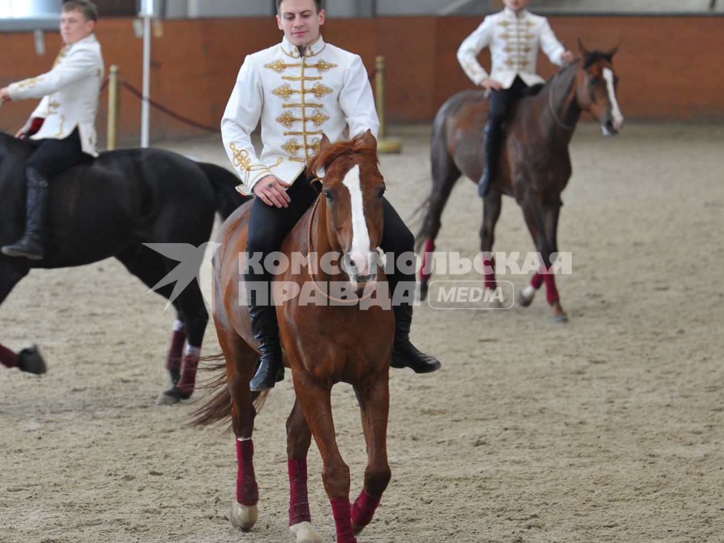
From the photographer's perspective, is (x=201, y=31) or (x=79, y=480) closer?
(x=79, y=480)

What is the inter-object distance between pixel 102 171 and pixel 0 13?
17.0 m

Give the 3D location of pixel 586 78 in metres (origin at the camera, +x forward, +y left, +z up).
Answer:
(14.81, -1.45, 1.25)

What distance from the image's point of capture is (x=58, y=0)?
29.1 m

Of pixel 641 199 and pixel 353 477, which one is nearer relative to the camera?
pixel 353 477

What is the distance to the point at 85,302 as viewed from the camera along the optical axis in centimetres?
1582

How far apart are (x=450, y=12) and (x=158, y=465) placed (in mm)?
30121

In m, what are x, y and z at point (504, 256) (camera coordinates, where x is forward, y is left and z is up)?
(18.46, -1.15, 0.12)

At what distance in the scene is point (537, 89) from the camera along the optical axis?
52.7 ft

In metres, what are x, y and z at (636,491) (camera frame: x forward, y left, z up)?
(9.09, -1.09, -0.87)

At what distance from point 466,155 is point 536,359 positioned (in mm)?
3519

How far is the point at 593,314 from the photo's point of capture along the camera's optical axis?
1540 centimetres

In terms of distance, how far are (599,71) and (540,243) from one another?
1.25m

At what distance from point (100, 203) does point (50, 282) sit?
571 cm

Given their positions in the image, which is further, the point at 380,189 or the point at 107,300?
the point at 107,300

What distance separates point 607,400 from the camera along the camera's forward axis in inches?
458

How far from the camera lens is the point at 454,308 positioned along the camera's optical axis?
16.0m

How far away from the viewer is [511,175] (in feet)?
51.5

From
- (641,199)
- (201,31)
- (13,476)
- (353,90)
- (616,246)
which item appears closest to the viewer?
(353,90)

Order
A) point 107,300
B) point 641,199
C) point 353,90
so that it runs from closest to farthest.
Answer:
point 353,90
point 107,300
point 641,199

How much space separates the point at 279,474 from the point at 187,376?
213 cm

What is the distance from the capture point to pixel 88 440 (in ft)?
34.1

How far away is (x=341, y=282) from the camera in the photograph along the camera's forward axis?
23.4ft
